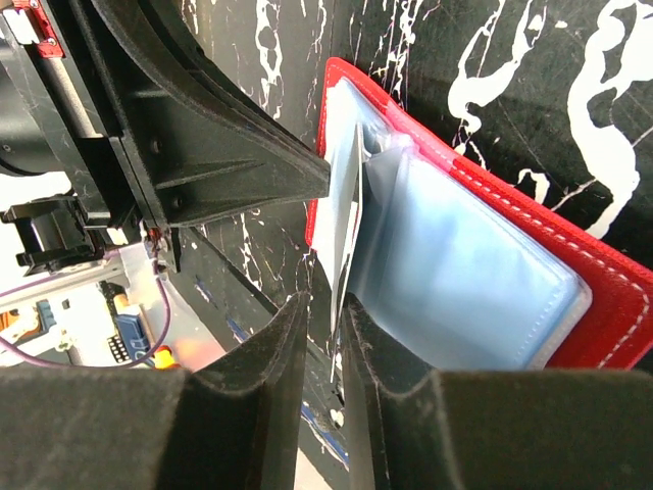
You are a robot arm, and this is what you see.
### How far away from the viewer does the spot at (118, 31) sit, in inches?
Approx. 5.0 inches.

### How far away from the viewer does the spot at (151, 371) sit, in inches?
Approx. 1.3 inches.

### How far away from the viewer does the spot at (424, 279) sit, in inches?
Approx. 5.5 inches.

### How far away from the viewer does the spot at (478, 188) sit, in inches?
Approx. 4.9 inches.

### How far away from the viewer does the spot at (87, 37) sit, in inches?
Approx. 5.0 inches.

